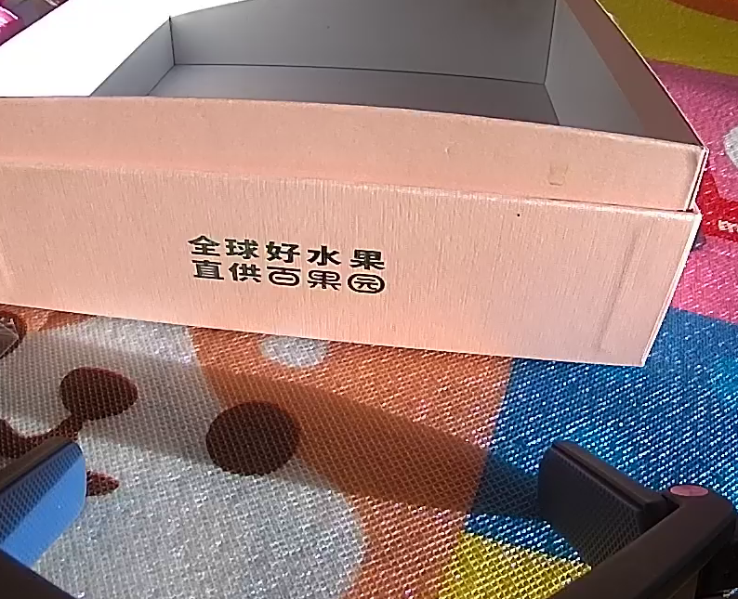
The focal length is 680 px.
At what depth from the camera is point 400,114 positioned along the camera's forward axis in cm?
14.5

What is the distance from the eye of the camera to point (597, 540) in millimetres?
104

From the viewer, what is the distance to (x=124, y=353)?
0.596 ft

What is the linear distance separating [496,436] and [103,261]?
11.2cm

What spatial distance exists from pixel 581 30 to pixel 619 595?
24.2 cm

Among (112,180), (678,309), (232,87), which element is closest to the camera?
(112,180)

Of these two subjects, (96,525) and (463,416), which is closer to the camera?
(96,525)

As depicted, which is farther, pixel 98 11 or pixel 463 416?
pixel 98 11

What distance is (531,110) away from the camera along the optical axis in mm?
307

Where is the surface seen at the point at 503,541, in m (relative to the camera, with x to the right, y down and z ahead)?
(0.030, 0.053, 0.144)

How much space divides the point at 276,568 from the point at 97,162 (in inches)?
4.14

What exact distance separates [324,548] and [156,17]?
0.265 m

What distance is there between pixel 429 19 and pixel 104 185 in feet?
0.688

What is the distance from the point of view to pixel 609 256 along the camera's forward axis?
160 mm

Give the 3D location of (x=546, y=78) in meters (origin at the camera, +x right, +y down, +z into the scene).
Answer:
(0.090, -0.110, 0.328)

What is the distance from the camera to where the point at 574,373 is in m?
0.185

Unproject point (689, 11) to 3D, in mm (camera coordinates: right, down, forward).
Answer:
(198, -172, 364)

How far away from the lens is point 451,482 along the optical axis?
157mm

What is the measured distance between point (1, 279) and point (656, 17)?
369 mm

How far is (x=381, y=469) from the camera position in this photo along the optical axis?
0.158m

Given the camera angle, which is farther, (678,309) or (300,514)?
(678,309)

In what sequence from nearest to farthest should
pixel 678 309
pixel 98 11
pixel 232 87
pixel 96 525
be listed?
pixel 96 525 < pixel 678 309 < pixel 98 11 < pixel 232 87

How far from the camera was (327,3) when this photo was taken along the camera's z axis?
0.313 meters
